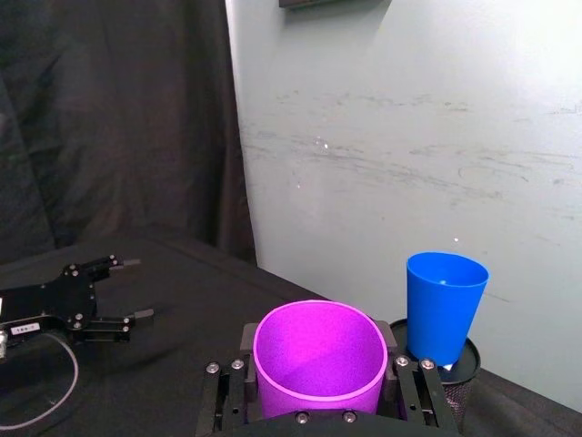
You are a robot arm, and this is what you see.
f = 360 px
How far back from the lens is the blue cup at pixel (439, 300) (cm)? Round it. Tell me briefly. Around 27 cm.
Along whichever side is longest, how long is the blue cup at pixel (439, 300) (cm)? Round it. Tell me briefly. 10 cm.
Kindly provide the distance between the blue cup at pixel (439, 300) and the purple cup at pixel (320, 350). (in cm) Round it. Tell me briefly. Just about 14 cm.
